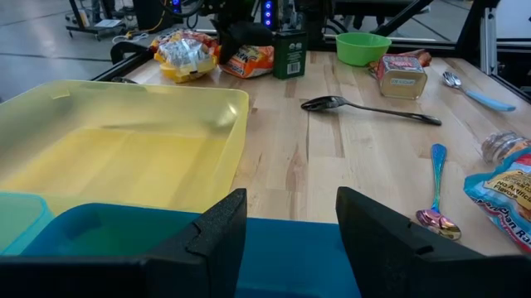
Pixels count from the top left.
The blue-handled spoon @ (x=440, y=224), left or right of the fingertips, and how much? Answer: 0.140 metres to the right
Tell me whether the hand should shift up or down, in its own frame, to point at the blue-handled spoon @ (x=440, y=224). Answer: down
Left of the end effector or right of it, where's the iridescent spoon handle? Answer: right
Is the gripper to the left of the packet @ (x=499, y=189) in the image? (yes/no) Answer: yes
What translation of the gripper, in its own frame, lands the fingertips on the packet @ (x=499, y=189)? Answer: 0.187 metres to the right / 0.053 metres down / 0.106 metres forward
